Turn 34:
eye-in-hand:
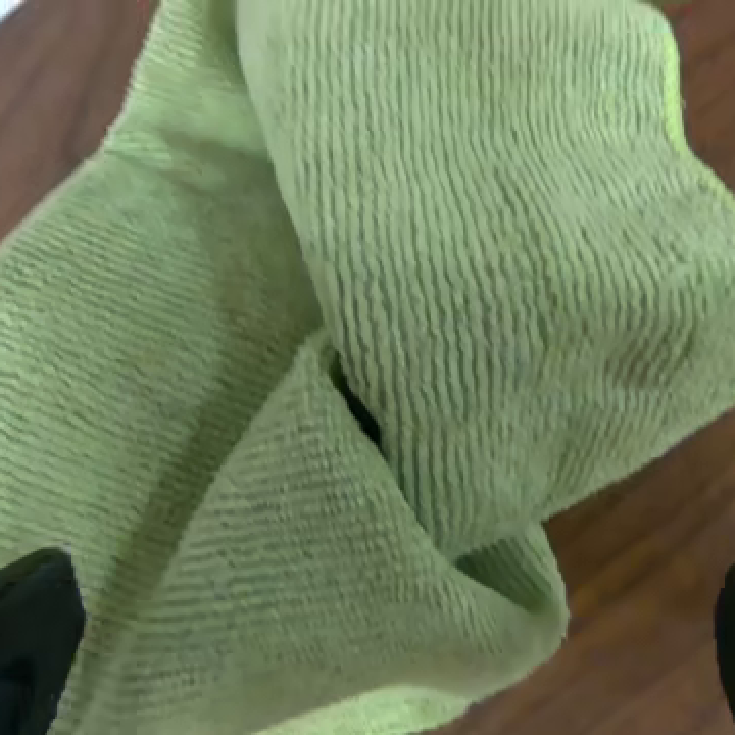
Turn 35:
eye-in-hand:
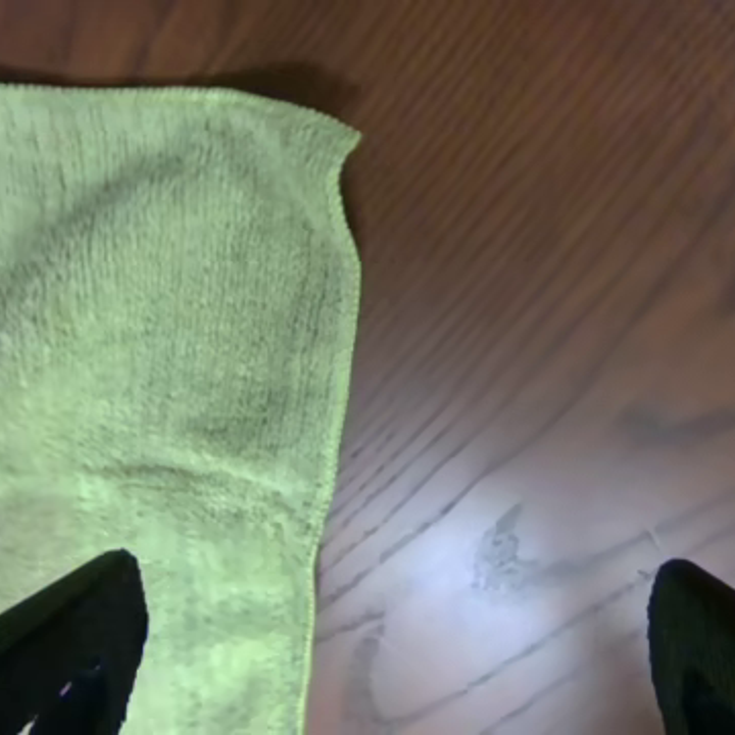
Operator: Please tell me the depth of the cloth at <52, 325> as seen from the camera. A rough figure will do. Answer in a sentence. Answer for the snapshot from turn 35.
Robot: The distance between the lens and the cloth at <52, 325> is 9 inches.
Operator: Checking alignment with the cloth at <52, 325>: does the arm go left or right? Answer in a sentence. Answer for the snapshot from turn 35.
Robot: To line up with the cloth at <52, 325>, the gripper must shift left.
